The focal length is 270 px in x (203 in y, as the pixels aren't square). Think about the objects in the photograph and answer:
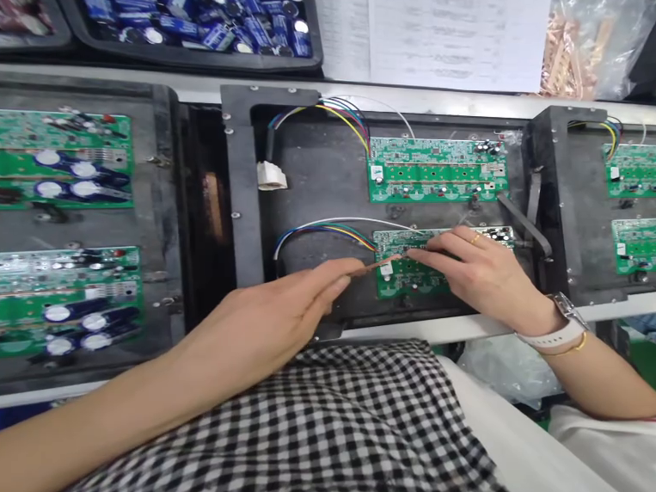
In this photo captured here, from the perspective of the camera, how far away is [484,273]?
187mm

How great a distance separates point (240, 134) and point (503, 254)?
0.26 m

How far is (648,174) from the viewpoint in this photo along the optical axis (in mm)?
233

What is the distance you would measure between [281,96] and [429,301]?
28.8cm

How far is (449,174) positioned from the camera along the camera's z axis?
0.28m

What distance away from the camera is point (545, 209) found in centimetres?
23.9

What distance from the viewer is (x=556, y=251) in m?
0.23

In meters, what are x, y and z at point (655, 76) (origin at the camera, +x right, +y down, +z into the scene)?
(0.391, -0.286, 0.209)

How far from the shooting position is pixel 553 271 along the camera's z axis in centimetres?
23.3

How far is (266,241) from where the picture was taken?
308 mm

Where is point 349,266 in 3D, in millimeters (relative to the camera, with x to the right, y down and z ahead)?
(16, 20, 210)

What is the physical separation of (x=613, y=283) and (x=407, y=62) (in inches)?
17.43

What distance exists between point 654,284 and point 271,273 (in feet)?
1.51

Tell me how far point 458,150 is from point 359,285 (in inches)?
9.00

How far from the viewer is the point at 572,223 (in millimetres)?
213

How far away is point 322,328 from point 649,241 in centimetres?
42.9

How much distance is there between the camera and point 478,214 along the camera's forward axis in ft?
0.88

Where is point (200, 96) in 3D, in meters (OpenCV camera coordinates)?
(-0.114, -0.194, 0.321)
